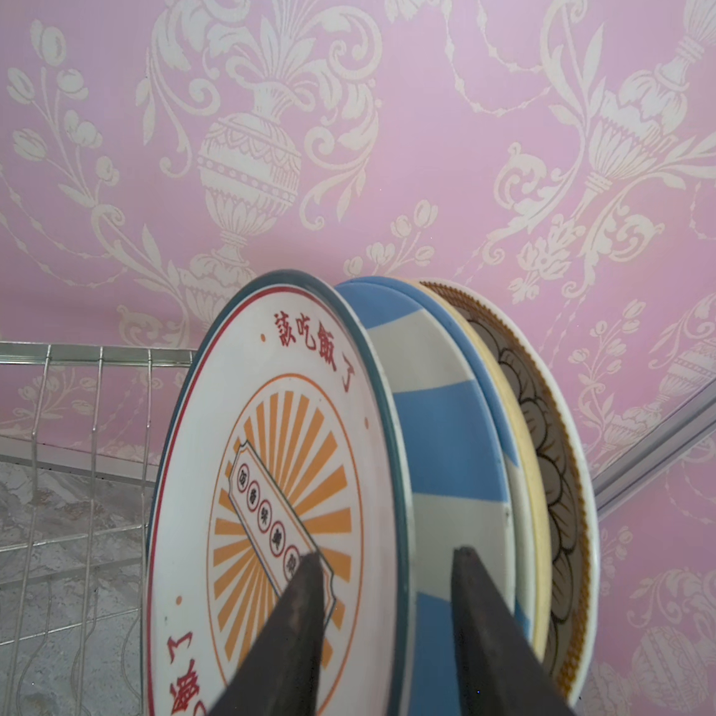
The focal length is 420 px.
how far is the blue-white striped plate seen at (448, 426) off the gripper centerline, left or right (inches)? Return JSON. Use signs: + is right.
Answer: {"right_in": 0.8}
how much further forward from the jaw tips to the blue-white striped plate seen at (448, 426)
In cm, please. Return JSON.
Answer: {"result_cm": 5.2}
